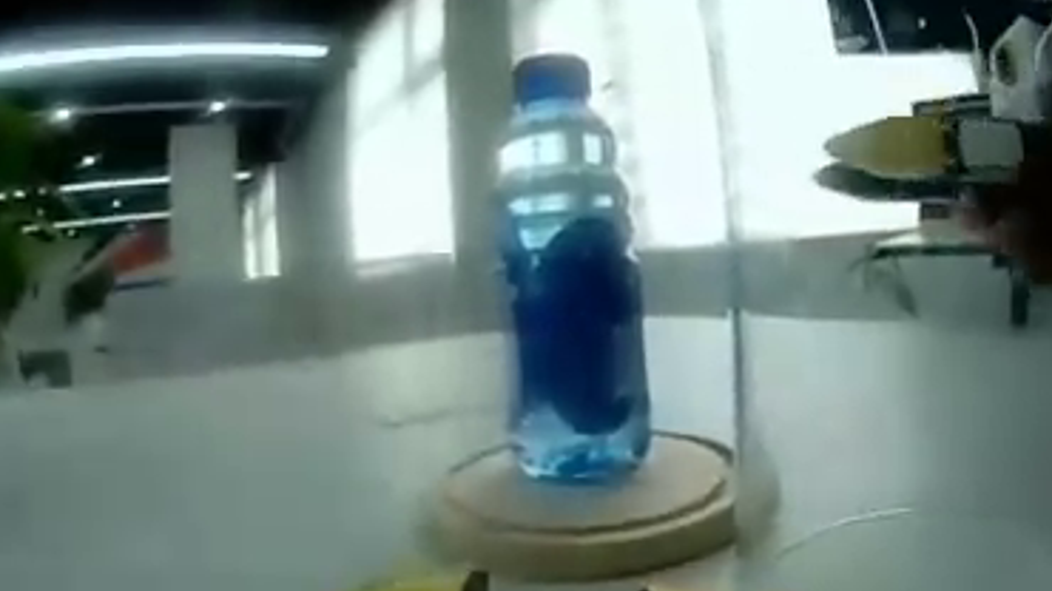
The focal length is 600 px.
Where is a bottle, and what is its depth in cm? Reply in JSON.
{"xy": [564, 203], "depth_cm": 26.4}
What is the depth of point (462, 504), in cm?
26.6
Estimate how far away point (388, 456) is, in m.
0.404
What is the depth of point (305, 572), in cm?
22.4
